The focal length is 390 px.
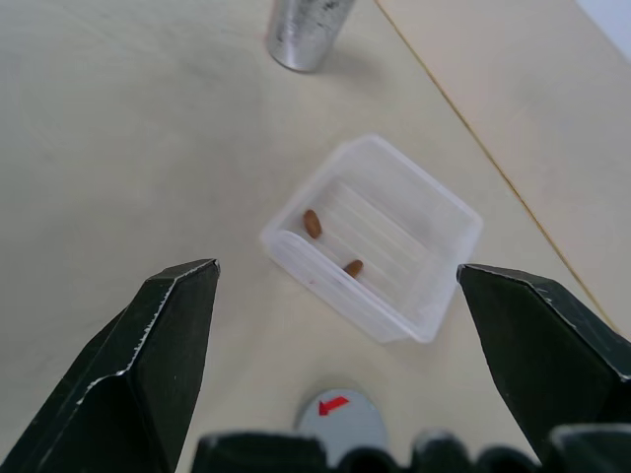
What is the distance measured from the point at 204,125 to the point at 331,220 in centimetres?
11.2

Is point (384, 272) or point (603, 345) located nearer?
point (603, 345)

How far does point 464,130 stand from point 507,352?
34.1cm

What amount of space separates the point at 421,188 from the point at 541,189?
0.562ft

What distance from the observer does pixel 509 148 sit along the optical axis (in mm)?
392

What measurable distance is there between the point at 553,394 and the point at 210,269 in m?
0.077

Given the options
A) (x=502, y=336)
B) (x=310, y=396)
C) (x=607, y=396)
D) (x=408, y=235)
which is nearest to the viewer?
(x=607, y=396)

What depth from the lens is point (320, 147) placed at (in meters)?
0.303

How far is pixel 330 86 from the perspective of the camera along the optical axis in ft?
1.112

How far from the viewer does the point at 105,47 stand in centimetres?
27.4

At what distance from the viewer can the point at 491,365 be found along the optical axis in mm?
88

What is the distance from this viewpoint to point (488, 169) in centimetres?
36.6

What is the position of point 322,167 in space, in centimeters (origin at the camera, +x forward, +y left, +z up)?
(29.4, -0.8, 5.1)

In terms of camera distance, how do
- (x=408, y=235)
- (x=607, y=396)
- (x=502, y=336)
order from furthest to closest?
(x=408, y=235) → (x=502, y=336) → (x=607, y=396)

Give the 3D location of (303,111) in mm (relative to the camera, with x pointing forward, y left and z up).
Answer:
(314, 7, 99)

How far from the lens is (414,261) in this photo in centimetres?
28.7

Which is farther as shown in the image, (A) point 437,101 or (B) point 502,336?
(A) point 437,101

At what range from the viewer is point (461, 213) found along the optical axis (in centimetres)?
29.6

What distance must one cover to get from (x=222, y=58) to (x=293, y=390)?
0.253 m

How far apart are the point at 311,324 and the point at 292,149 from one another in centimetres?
13.2

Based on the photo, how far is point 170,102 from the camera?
272 mm

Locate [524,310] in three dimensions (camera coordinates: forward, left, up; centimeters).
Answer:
(7.6, -4.2, -1.5)
